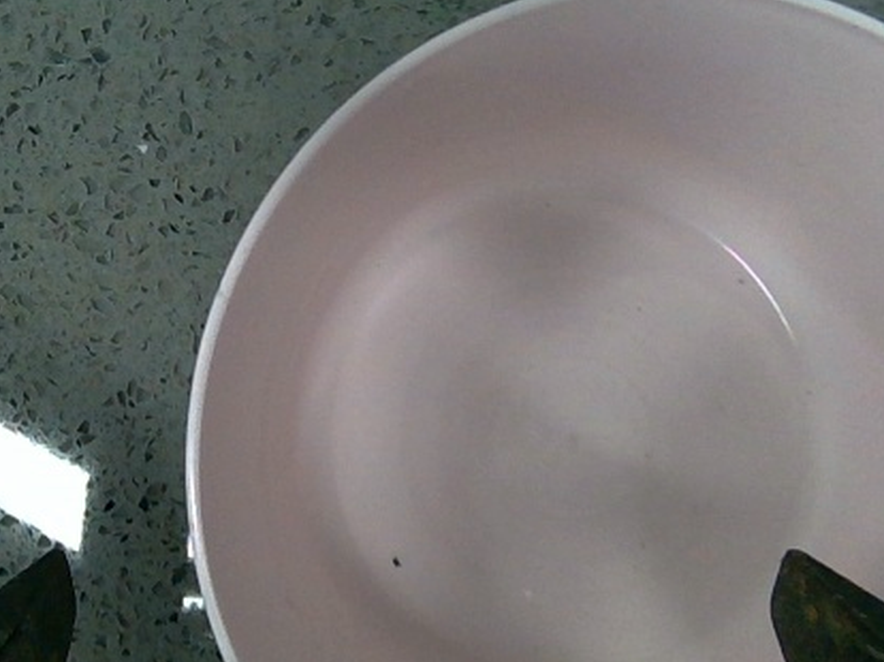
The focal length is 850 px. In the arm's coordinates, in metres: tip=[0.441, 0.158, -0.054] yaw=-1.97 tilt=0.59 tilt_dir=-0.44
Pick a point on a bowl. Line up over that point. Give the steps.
Bowl: pixel (624, 306)
Where the gripper would land: (376, 533)
Gap right in the picture ≈ 0.042 m
Gap up in the picture ≈ 0.039 m
Picture right, in the arm's axes = (cos(yaw), sin(yaw)) = (cos(-1.97), sin(-1.97)) = (-0.389, -0.921)
Picture up, in the arm's axes = (-sin(yaw), cos(yaw)) = (0.921, -0.389)
Move = gap right × picture right + gap up × picture up = 0.042 × (-0.389, -0.921) + 0.039 × (0.921, -0.389) = (0.020, -0.054) m
New position = tip + move = (0.441, 0.158) + (0.020, -0.054) = (0.461, 0.104) m
Length of the move = √(0.020² + (-0.054)²) = 0.058 m
Already lined up (within 0.02 m)? 0.058 ≥ 0.02, so no
